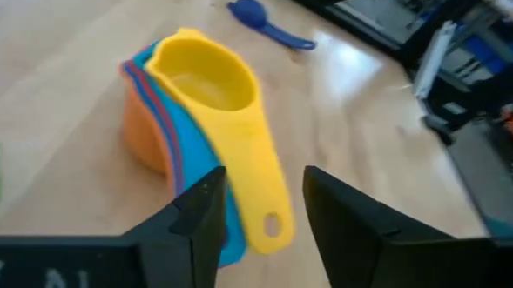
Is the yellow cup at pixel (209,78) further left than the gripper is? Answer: Yes.
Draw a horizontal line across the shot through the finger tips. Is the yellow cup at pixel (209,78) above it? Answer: Yes.
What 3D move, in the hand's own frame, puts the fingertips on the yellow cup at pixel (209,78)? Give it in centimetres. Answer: Move the gripper 3.0 cm left, 2.5 cm up and 9.8 cm forward.
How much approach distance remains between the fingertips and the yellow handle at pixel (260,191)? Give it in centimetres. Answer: Estimated 2.0 cm.
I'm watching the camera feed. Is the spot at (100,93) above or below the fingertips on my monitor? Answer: In the photo, the spot at (100,93) is above the fingertips.
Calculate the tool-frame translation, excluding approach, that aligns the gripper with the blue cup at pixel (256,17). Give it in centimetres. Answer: The in-plane displacement from the gripper axis to the blue cup at pixel (256,17) amounts to 1.4 cm right and 7.3 cm up.
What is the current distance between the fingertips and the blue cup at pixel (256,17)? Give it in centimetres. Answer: Roughly 31.7 cm.
